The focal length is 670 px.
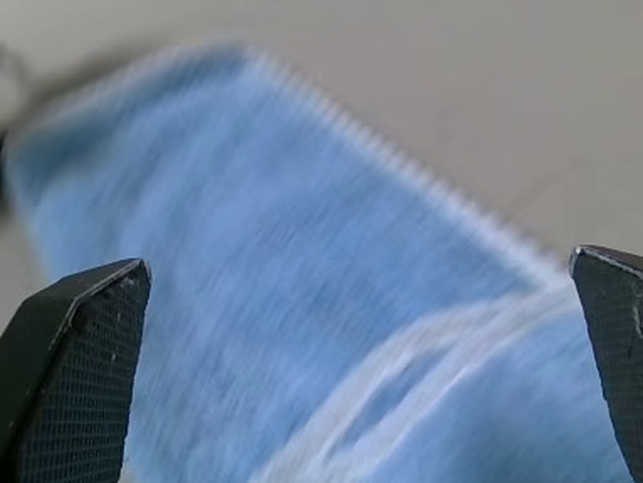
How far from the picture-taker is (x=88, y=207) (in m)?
0.254

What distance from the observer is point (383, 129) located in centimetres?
23.0

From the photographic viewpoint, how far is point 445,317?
0.164 metres

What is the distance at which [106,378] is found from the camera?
0.275 ft

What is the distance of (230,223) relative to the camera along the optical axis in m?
0.219

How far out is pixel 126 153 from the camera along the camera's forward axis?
26.6cm

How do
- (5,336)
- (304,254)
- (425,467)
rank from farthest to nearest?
(304,254), (425,467), (5,336)

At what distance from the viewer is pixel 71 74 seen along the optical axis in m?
0.342

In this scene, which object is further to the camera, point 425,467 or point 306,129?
point 306,129

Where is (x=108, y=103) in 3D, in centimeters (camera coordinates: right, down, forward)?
(-9.2, -6.0, 28.4)

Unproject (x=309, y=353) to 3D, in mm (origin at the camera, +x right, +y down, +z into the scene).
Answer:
(-3, 29, 175)

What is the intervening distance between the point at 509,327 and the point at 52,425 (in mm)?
114

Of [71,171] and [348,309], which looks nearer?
[348,309]

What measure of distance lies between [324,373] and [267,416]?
0.059 feet

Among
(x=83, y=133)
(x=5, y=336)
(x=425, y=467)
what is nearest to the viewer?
(x=5, y=336)

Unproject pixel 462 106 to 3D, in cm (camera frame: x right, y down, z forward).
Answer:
(4.7, -4.5, 22.3)

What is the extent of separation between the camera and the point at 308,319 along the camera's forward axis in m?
0.182

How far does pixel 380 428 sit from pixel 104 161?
0.561ft

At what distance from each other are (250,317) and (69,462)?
121 millimetres

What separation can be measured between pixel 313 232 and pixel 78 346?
0.133 metres

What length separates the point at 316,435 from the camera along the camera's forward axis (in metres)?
0.158

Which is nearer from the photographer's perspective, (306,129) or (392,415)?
(392,415)
